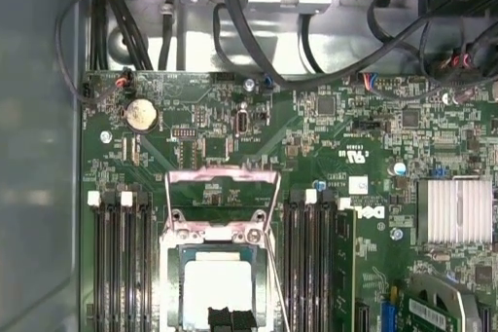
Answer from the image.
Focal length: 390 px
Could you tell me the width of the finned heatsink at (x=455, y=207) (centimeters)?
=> Around 5.0 cm across.
